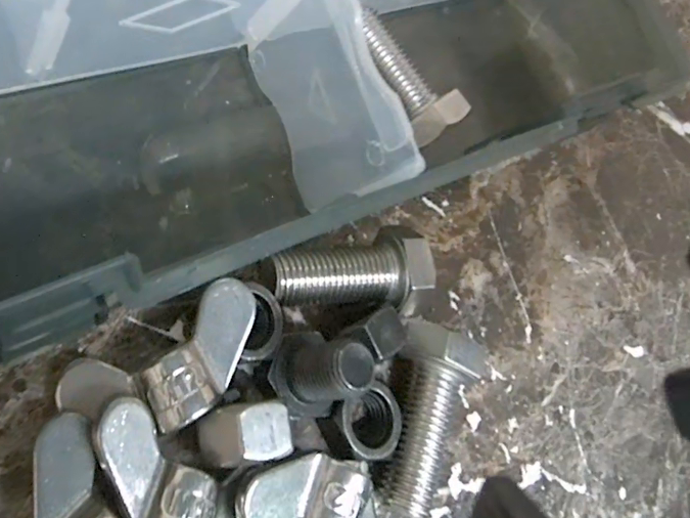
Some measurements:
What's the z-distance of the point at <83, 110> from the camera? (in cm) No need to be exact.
It's roughly 19 cm from the lens.
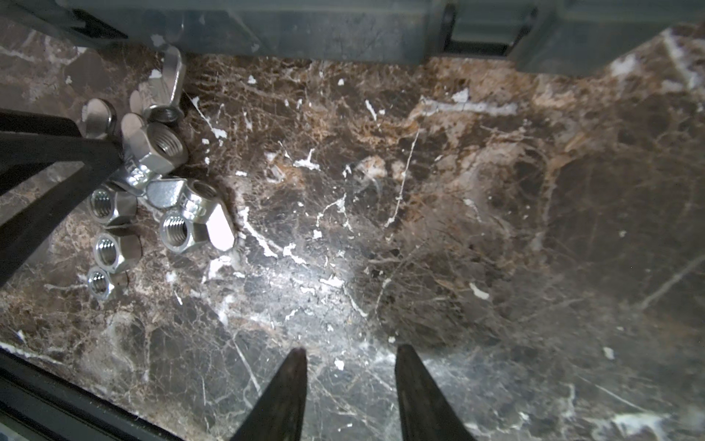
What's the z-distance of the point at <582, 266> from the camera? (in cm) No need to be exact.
It's roughly 11 cm from the lens.
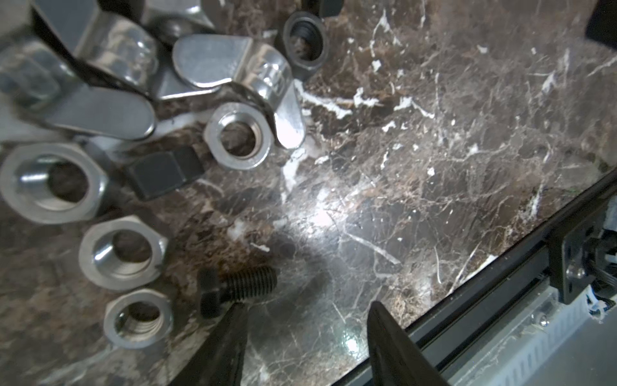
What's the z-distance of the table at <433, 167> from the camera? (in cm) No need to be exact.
It's roughly 14 cm from the lens.
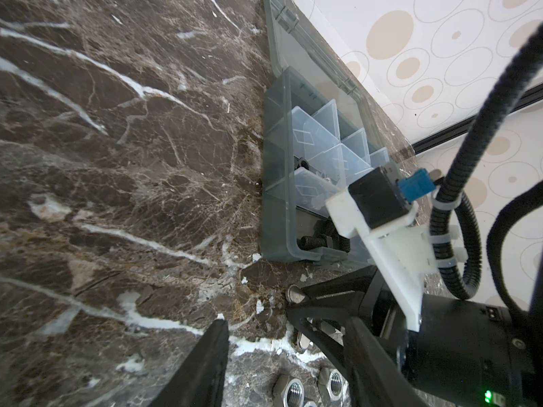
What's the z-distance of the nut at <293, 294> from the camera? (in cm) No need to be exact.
It's roughly 22 cm from the lens.
